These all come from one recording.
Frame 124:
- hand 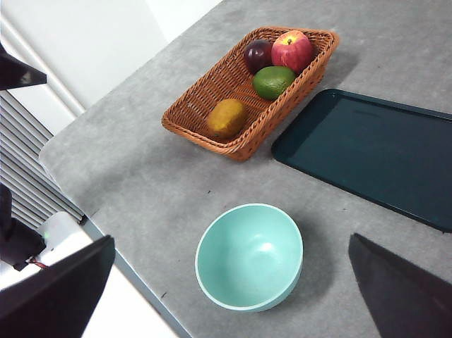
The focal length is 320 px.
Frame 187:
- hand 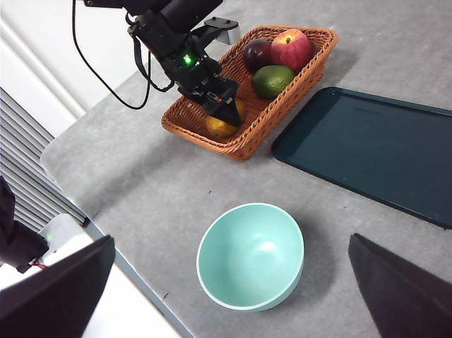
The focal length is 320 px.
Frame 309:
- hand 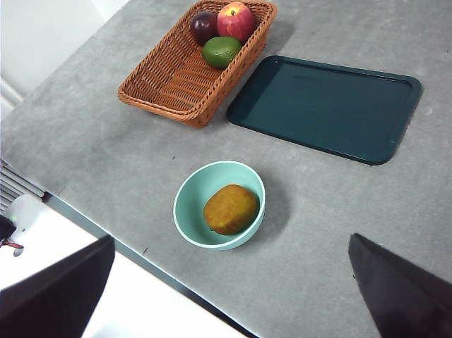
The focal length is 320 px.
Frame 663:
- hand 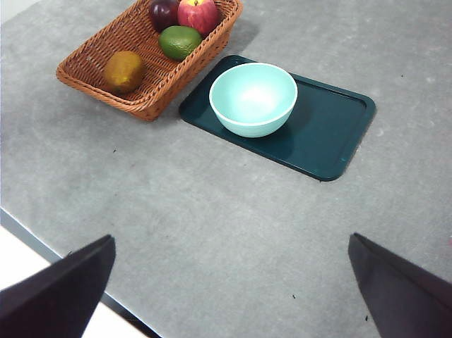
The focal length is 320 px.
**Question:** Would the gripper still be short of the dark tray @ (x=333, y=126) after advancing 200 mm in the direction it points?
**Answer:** yes

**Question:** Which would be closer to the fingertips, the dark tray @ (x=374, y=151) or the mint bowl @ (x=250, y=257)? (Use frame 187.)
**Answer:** mint bowl

